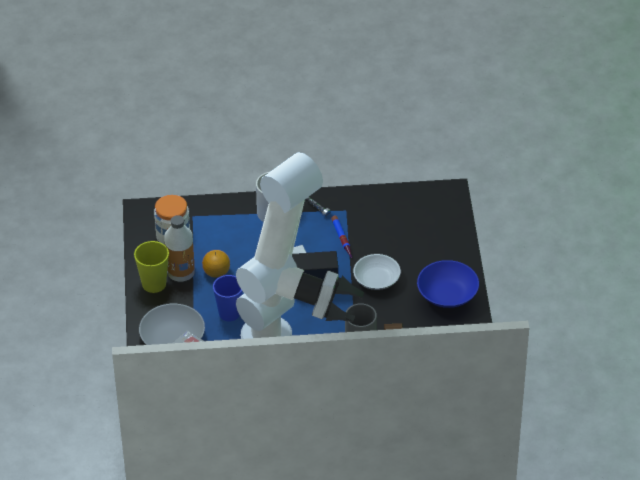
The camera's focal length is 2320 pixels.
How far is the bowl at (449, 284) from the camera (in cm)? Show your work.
Actual span ≈ 14.0 cm
Opposite edges: (417, 284), (478, 284)
Span in the image = 478 − 417 = 61 px
Depth = focal length × actual span / span in the image = 2320 × 14.0 / 61 = 532.5 cm
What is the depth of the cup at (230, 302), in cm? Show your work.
Actual span ≈ 10.3 cm
Opposite edges: (224, 275), (234, 319)
Span in the image = √((234 − 224)² + (319 − 275)²) = 45 px
Depth = focal length × actual span / span in the image = 2320 × 10.3 / 45 = 531.0 cm
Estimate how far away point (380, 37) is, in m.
6.88
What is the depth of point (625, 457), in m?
5.78
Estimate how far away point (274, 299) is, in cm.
507.0
